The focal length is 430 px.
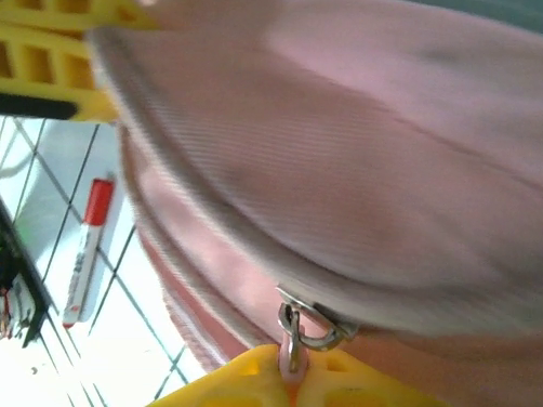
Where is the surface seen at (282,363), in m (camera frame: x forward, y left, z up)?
(0.081, -0.002, -0.030)

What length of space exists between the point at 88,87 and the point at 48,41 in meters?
0.017

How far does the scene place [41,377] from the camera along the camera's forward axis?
447 mm

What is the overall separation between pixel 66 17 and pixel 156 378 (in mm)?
269

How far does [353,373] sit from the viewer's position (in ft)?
0.248

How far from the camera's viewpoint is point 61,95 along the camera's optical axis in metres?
0.135

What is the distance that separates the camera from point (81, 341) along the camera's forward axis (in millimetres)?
395

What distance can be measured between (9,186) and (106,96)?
45.4 cm

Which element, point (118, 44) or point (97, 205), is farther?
point (97, 205)

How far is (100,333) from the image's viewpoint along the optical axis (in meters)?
0.374

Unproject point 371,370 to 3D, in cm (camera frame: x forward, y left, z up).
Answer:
(7.5, -1.8, -3.0)

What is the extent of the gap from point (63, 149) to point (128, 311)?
18.4cm

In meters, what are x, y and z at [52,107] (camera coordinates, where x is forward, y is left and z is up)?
(0.135, 0.068, 0.030)

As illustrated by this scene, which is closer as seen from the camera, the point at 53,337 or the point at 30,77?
the point at 30,77

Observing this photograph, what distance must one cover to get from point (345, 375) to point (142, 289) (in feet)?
0.939

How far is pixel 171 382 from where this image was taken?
0.310 meters

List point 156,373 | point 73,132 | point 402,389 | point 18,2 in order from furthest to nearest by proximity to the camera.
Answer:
point 73,132 > point 156,373 > point 18,2 > point 402,389

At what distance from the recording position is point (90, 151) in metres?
0.391

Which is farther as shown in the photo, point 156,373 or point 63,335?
point 63,335

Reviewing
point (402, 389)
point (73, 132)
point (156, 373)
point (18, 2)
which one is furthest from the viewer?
point (73, 132)

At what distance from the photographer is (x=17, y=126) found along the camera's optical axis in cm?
50.0

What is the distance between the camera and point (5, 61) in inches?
5.09

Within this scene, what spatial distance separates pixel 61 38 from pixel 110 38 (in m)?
0.015
